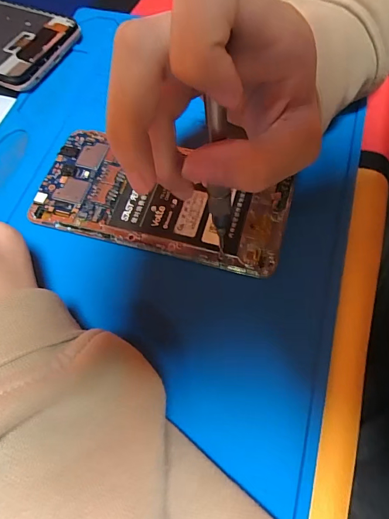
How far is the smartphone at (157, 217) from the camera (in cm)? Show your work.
Edges: (46, 175), (284, 232)
Actual size parallel to the image plane ≈ 13.9 cm
Size in pixels = sqrt((284 - 46)^2 + (232 - 175)^2) = 245 px
Focal length ≈ 380 px
Distance = focal length * actual size / size in pixels = 380 * 13.9 / 245 = 21.6 cm
